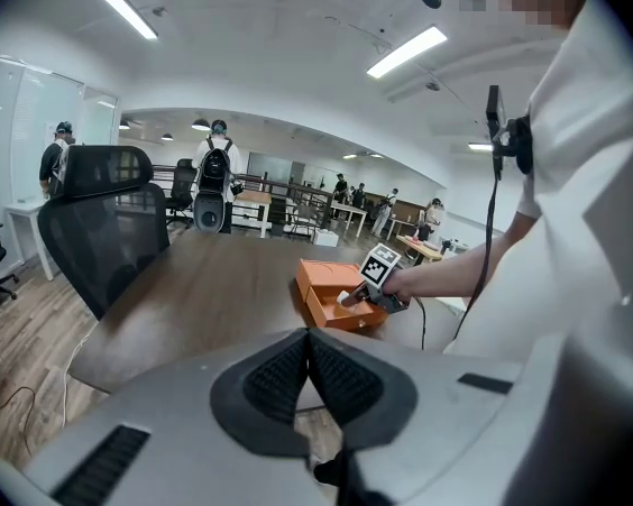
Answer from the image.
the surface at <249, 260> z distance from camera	0.7 m
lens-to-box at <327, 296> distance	0.6 m
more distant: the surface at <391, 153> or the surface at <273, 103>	the surface at <391, 153>
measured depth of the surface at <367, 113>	3.0 m
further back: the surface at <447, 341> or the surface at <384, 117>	the surface at <384, 117>
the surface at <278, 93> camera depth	2.4 m
